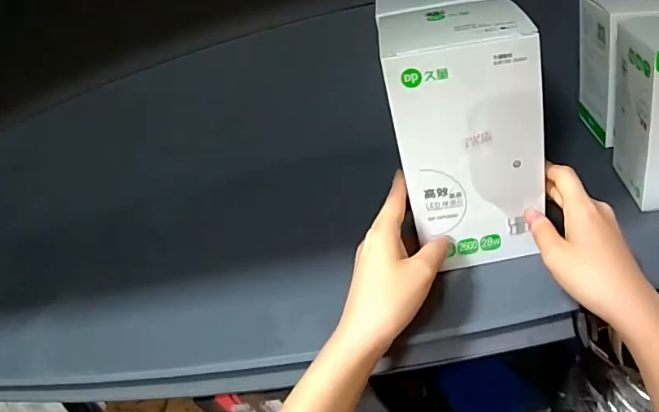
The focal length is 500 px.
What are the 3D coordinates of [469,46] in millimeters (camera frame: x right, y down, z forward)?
(86, -103, 300)

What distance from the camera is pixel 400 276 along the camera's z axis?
31.8 cm

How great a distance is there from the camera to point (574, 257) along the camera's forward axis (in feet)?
0.981

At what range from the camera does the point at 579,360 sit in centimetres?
51.6

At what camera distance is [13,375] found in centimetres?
48.0

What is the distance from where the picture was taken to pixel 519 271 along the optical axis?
0.376 metres

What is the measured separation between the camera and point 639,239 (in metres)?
0.378

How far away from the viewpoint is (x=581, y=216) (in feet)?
0.984

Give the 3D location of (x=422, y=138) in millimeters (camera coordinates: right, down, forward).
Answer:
(62, -46, 335)

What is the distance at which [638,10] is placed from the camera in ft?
1.299

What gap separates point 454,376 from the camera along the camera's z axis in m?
0.501
